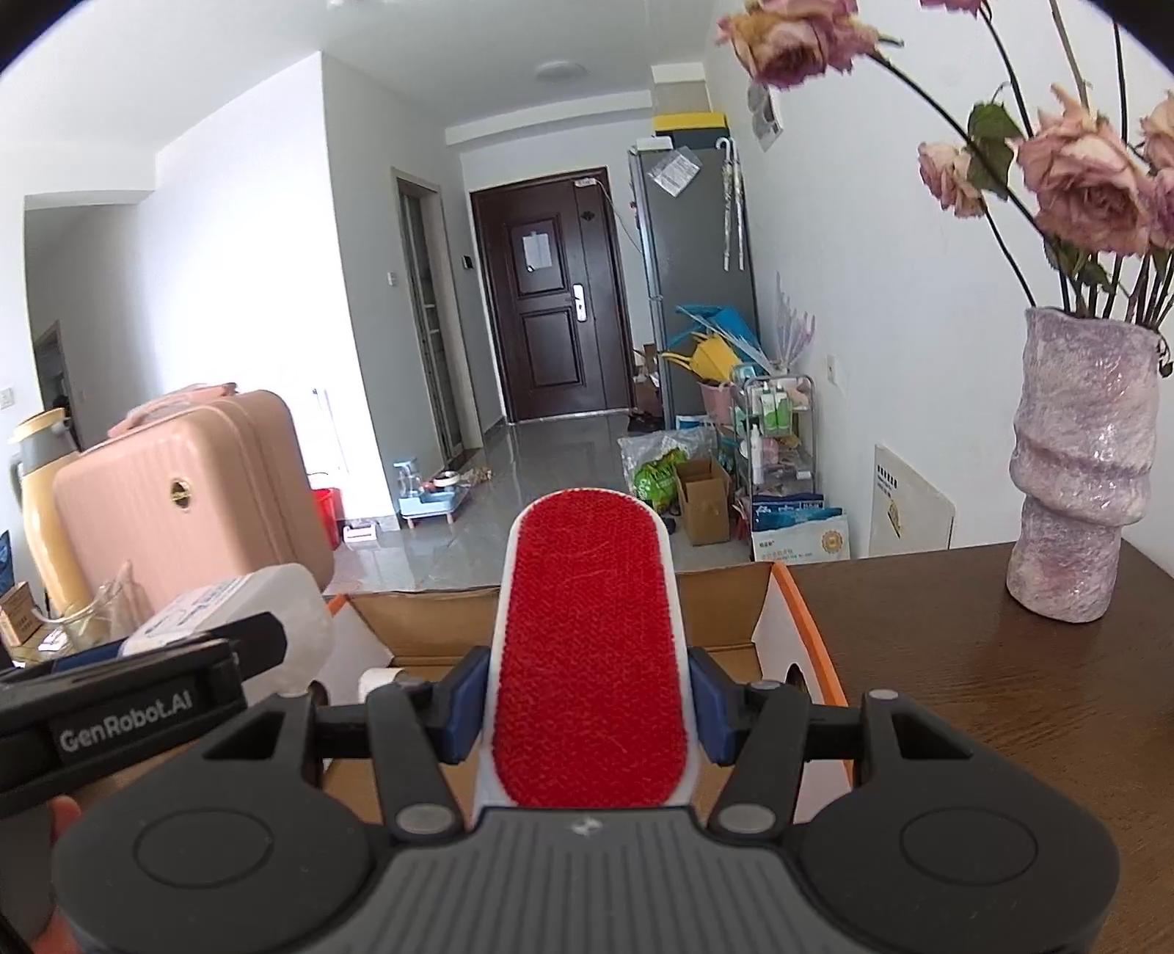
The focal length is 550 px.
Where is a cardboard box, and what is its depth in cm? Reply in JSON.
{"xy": [703, 485], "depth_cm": 211.0}
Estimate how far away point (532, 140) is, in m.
3.669
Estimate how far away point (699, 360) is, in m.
2.464
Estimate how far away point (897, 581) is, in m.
0.427
